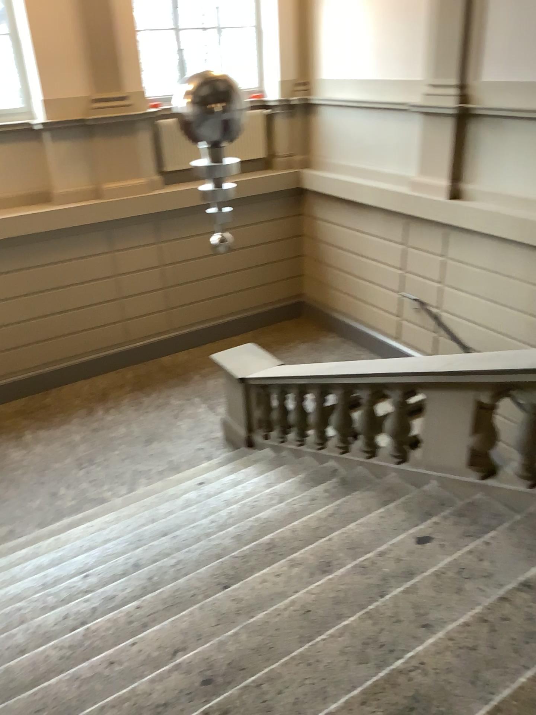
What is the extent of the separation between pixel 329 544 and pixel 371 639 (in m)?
0.92

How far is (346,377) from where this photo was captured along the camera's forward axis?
3.90 m

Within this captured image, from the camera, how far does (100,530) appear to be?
14.6ft

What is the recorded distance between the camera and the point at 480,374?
310 centimetres

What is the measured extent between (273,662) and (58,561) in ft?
7.30

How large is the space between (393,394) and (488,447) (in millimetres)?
793

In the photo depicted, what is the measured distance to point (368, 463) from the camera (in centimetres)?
423

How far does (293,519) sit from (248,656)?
1.30 meters

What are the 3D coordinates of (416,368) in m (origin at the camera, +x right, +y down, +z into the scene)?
(0.87, 0.11, 3.45)

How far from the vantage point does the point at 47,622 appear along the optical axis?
10.4 feet

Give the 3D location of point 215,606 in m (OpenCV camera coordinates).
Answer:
(-0.25, 1.25, 2.90)

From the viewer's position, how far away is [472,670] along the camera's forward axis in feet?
6.62

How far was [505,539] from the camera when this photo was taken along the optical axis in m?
2.79

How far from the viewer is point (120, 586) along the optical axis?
3.37 meters

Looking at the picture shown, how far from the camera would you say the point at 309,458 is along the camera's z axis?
4859 mm

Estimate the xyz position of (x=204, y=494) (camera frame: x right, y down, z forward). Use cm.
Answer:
(-50, 114, 468)

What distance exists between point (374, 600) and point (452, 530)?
0.68 meters
